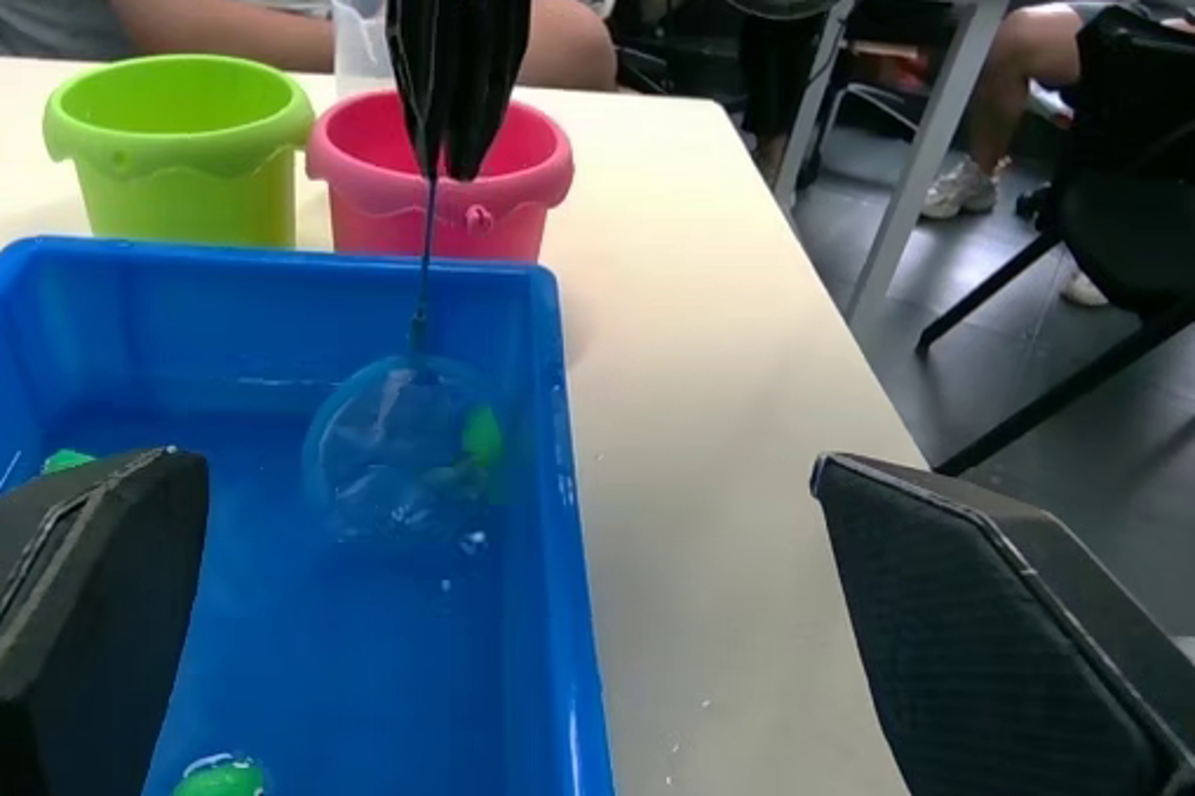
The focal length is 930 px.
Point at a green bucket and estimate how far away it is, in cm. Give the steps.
Position in the image: (179, 142)
Edge pixels: (46, 136), (294, 159)
Apparent span = √((294 − 46)² + (159 − 136)²) = 249 px
Physical span ≈ 10.7 cm
Depth = focal length × physical span / apparent span = 930 × 10.7 / 249 = 40.0 cm
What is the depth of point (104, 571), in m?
0.070
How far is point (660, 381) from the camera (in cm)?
42.5
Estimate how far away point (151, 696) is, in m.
0.081
